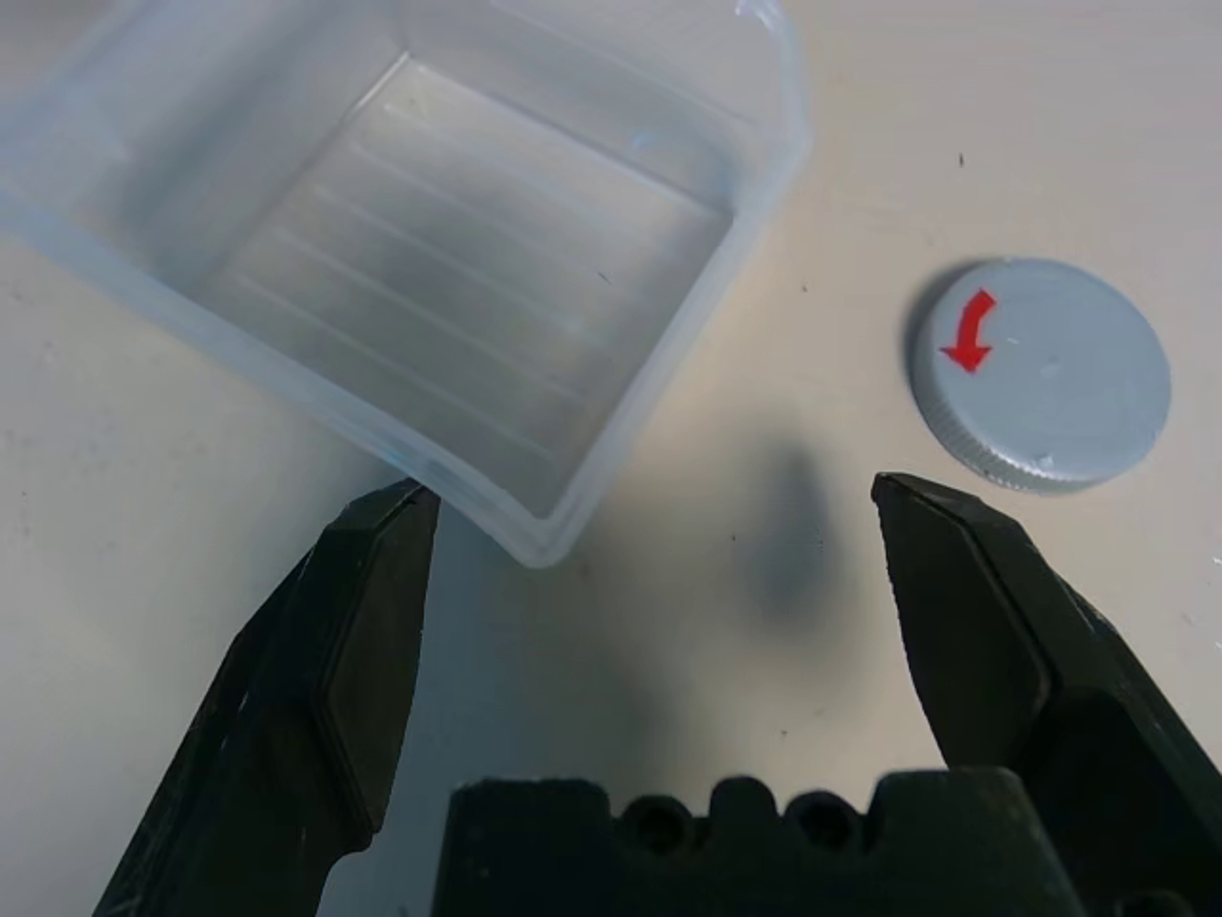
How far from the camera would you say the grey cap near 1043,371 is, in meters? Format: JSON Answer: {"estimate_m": 0.119}
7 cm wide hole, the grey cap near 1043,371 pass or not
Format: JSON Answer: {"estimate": true}
